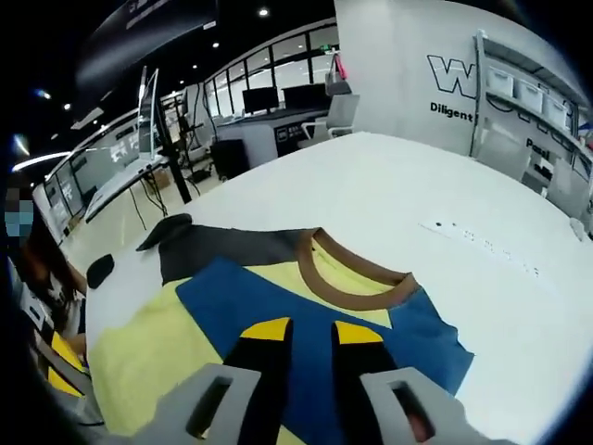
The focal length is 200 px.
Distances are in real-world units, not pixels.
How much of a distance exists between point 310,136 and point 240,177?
5.900 ft

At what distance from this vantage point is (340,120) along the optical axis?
5.745ft

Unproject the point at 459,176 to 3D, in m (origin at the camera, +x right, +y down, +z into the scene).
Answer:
(0.425, -0.157, 0.414)

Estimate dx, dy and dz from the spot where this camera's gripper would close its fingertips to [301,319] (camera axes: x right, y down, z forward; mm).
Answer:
(-17, 29, 48)

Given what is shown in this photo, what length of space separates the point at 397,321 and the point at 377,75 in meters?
2.562

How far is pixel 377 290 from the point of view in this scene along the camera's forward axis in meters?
0.189

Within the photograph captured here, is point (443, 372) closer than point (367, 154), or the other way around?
point (443, 372)

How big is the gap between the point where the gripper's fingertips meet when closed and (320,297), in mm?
67

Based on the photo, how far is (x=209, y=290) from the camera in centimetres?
20.5

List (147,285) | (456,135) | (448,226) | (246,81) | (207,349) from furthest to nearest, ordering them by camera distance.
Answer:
(246,81), (456,135), (448,226), (147,285), (207,349)

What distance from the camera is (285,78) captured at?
3.045 metres

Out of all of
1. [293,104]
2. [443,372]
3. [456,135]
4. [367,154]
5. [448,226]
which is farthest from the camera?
[293,104]

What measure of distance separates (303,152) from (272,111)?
2424mm

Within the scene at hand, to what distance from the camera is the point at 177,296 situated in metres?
0.195

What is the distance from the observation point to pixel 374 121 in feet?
6.847

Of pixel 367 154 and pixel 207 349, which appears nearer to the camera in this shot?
pixel 207 349

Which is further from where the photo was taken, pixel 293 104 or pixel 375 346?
pixel 293 104

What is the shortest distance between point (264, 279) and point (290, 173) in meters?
0.316

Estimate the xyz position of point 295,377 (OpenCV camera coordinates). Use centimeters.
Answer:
(-1.1, 12.2, 13.1)

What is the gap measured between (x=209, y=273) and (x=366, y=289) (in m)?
0.191

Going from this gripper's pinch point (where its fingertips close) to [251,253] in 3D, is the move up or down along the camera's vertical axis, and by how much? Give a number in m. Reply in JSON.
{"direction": "up", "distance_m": 0.027}

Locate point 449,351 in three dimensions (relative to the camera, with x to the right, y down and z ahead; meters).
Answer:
(0.134, 0.113, 0.122)

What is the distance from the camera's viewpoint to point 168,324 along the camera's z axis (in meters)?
0.167

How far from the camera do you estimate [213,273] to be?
22.7cm

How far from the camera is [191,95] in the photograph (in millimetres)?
3980

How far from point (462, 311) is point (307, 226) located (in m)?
0.242

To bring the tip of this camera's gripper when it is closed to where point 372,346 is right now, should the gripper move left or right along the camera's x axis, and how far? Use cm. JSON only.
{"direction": "right", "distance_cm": 2.0}
